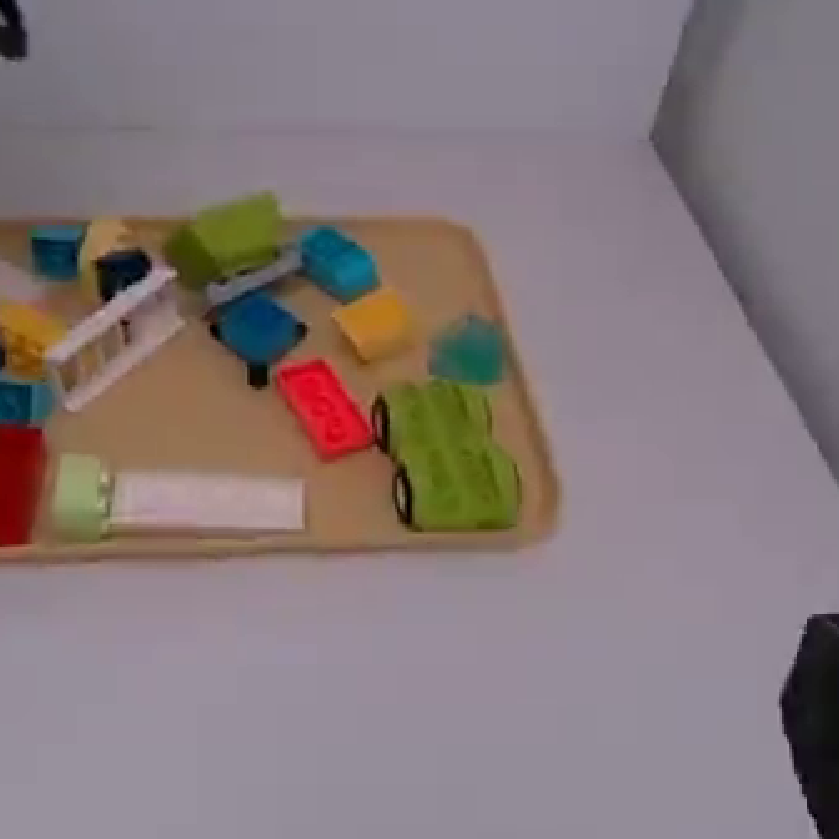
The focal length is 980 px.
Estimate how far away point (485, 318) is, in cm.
62.9
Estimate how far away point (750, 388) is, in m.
0.606
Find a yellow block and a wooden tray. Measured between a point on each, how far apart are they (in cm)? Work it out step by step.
Yellow block: at (375, 323), depth ≈ 59.0 cm
Wooden tray: at (181, 415), depth ≈ 55.1 cm
Difference across the image ≈ 12.3 cm
Depth difference = 59.0 − 55.1 = 3.9 cm
Distance = √(difference across the image² + depth difference²) = √(12.3² + 3.9²) = 12.9 cm
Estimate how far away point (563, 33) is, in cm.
74.7
